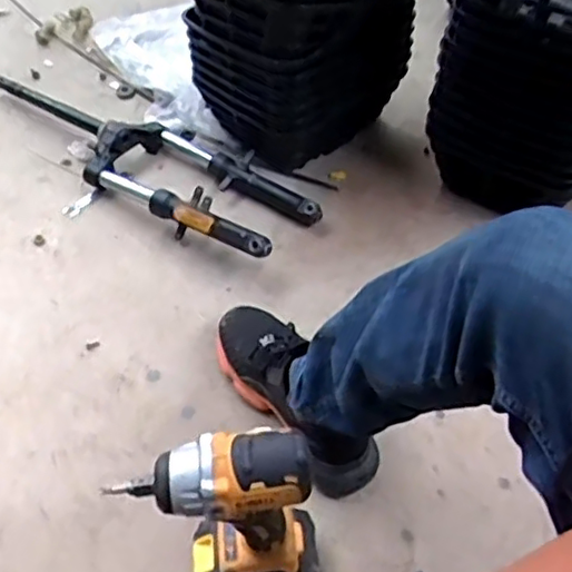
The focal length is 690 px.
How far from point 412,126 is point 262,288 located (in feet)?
1.577

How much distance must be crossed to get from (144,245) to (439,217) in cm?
46.9

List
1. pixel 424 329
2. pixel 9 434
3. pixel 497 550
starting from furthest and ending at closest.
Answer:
pixel 9 434 > pixel 497 550 > pixel 424 329

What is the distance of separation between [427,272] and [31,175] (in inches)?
32.88

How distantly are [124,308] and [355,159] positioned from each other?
1.591 ft

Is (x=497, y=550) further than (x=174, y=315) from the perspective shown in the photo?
No

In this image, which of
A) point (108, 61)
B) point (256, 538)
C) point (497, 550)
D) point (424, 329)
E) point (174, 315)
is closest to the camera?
point (424, 329)

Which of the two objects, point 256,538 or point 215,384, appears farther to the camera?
point 215,384

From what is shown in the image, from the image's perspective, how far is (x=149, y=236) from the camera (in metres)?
1.097

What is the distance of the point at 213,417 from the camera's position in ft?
2.902

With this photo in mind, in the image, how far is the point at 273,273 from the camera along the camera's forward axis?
3.399 feet

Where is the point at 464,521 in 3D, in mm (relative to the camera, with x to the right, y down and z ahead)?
(201, 262, 802)

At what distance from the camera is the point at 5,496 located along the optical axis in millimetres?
826

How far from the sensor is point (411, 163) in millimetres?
1224

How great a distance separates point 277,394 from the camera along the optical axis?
804 mm

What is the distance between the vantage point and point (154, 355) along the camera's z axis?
943 millimetres

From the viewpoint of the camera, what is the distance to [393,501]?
0.814m

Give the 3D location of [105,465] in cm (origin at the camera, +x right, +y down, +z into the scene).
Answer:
(-21.0, 20.7, 84.5)

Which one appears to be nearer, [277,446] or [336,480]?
[277,446]

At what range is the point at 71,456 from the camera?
855mm

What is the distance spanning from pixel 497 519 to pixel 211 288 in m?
0.481

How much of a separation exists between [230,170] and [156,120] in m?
0.226

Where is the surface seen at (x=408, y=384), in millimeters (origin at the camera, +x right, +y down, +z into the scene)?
(104, 82, 592)
